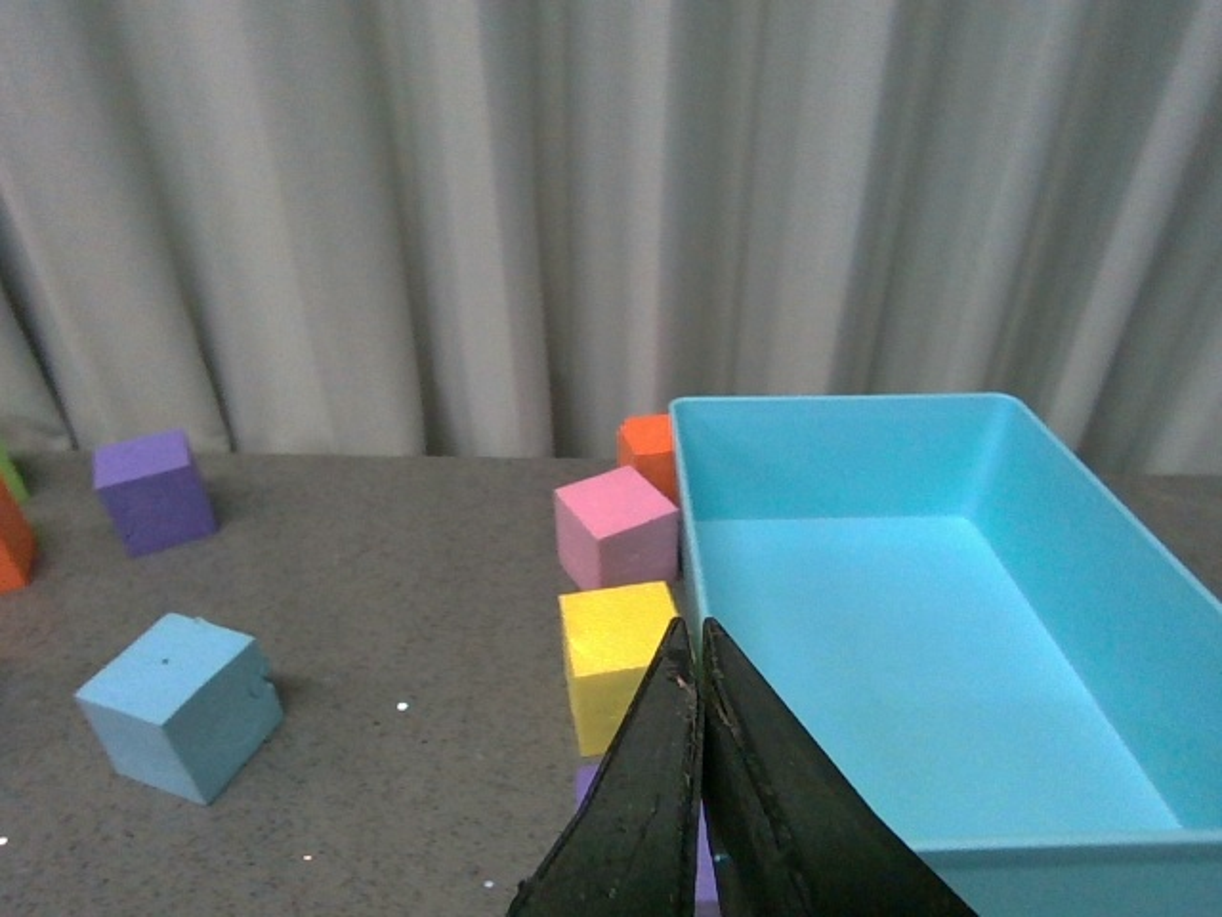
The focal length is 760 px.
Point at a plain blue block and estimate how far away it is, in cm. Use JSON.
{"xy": [184, 705], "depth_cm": 35.7}
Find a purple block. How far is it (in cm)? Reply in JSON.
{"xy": [146, 478], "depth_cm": 52.6}
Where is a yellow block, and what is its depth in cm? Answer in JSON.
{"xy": [613, 625], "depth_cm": 39.7}
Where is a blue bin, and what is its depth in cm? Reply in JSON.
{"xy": [990, 644], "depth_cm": 46.7}
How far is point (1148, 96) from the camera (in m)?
0.53
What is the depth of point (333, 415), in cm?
64.7
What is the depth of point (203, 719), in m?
0.37
